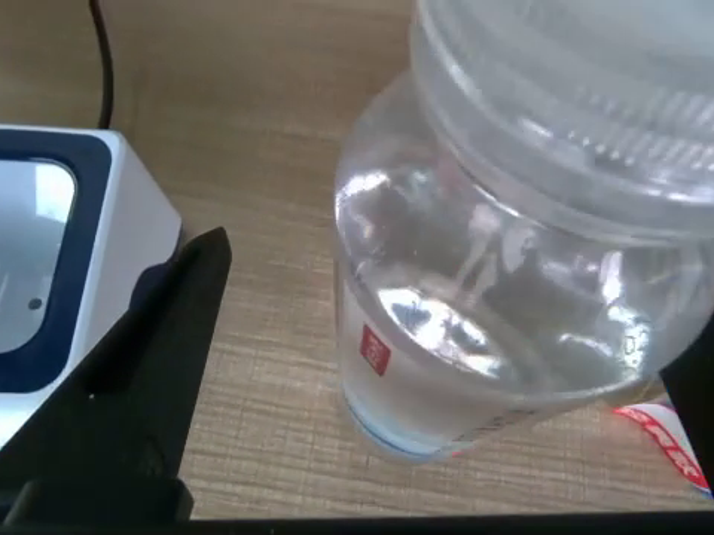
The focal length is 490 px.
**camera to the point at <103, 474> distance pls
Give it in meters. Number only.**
0.065

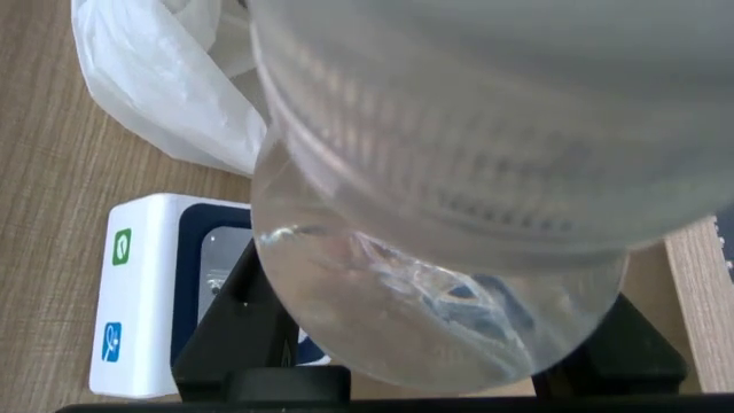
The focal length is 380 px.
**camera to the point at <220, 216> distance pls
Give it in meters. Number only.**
0.196

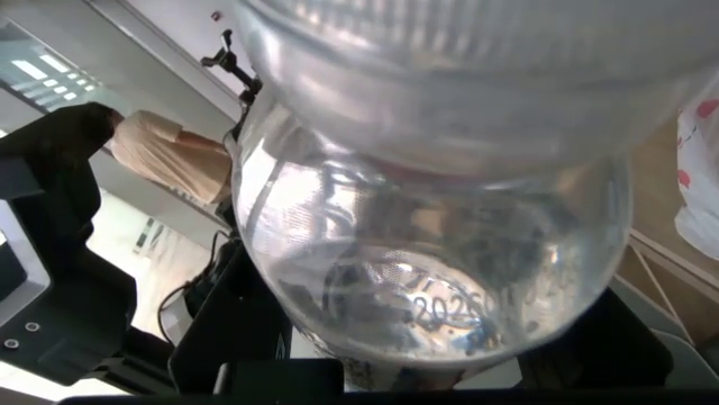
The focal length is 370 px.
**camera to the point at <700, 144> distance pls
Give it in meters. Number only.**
0.474

